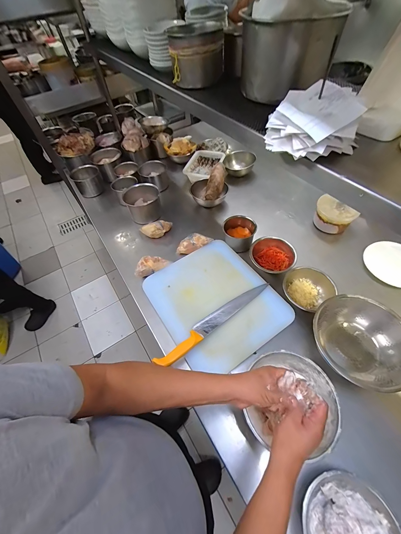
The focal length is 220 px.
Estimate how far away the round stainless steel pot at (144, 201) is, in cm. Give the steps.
Edges: (141, 183), (141, 225)
Actual size across the view ≈ 18.9 cm
Size in the image = 225 − 183 = 42 px
Distance = focal length × actual size ÷ size in the image = 220 × 18.9 ÷ 42 = 99.0 cm
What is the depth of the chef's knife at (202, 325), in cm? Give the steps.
Edges: (161, 365), (263, 283)
Actual size across the view ≈ 38.5 cm
Size in the image = √((263 − 161)² + (365 − 283)²) = 131 px
Distance = focal length × actual size ÷ size in the image = 220 × 38.5 ÷ 131 = 64.7 cm
